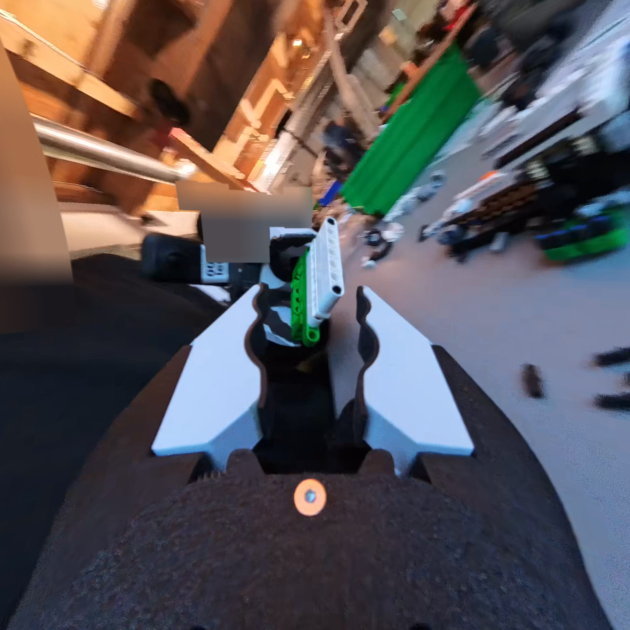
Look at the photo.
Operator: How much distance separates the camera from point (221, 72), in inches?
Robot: The depth is 138.2 in.
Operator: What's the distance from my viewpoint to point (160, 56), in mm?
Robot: Depth: 3132 mm.
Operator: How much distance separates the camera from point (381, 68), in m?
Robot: I'd say 4.969 m.
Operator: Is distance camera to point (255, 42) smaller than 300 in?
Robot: yes
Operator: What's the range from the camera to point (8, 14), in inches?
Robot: Close to 74.8 in.
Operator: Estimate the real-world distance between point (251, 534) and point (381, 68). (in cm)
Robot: roughly 690.8 cm
